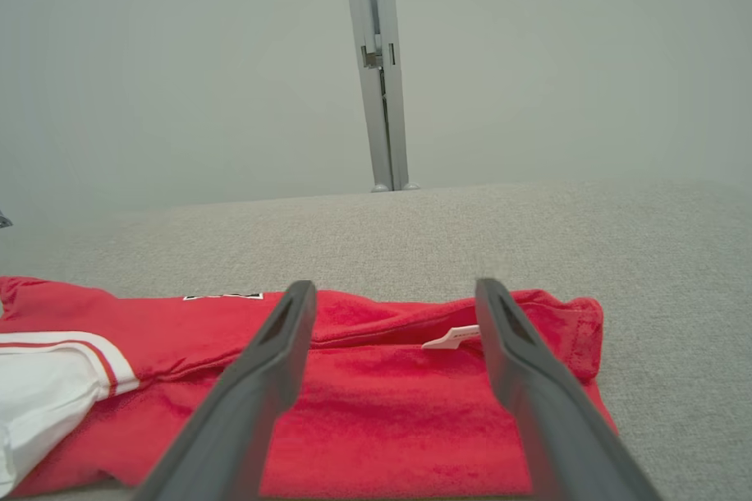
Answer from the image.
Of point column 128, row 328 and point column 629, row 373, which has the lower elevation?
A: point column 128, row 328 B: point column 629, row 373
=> B: point column 629, row 373
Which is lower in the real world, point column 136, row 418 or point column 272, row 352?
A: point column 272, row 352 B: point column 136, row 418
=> B: point column 136, row 418
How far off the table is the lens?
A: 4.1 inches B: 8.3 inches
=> B: 8.3 inches
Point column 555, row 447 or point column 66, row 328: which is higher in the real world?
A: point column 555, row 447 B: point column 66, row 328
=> A: point column 555, row 447
